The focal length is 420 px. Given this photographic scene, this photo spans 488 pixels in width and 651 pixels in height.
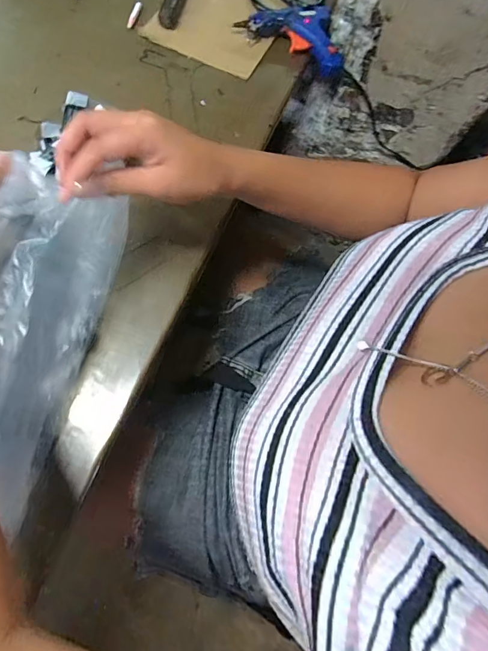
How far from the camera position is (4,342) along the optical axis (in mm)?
301

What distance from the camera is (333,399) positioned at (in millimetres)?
235

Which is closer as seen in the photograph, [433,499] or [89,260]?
[433,499]

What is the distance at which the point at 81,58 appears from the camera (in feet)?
1.458

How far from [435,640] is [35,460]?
0.942ft

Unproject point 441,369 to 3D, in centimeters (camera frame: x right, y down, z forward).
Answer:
(8.4, 1.3, 20.9)

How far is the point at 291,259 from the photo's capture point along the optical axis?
0.591 meters

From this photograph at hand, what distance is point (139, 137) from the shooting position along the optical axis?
0.804 feet

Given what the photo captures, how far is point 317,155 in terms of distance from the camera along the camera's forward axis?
63.8cm

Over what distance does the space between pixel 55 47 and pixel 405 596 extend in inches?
23.25

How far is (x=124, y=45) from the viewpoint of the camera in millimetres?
450

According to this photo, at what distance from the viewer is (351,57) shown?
0.483 m

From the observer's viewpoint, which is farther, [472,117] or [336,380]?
[472,117]

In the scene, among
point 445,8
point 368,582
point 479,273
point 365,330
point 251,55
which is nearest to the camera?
point 368,582

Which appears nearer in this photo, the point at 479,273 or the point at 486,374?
the point at 486,374

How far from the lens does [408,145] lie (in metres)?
0.549

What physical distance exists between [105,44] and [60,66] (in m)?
0.066

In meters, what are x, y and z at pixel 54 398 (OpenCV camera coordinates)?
(-0.159, 0.053, 0.349)

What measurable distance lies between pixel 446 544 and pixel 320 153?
22.95 inches

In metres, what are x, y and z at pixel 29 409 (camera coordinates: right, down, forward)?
(-0.174, 0.060, 0.336)

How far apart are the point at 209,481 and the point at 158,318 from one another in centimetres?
20.3

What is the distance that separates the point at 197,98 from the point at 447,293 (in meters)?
0.367

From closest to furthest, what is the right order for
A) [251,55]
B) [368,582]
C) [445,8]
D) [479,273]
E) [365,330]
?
1. [368,582]
2. [479,273]
3. [365,330]
4. [445,8]
5. [251,55]
